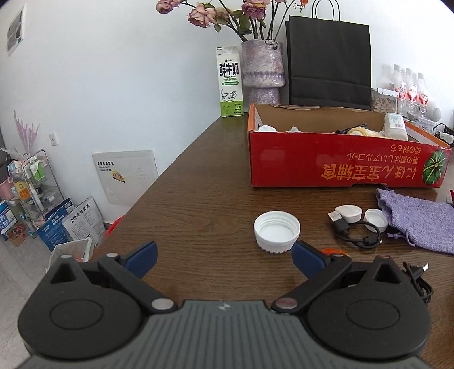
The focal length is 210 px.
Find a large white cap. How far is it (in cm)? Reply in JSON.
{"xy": [276, 231], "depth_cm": 17.8}
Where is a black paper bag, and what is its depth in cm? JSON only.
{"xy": [329, 62], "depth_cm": 48.6}
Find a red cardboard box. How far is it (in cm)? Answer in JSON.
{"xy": [340, 161], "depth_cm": 22.4}
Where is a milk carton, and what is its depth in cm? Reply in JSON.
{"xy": [229, 85], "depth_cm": 60.3}
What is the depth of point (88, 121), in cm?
90.0
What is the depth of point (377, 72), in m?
0.523
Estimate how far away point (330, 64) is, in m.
0.486
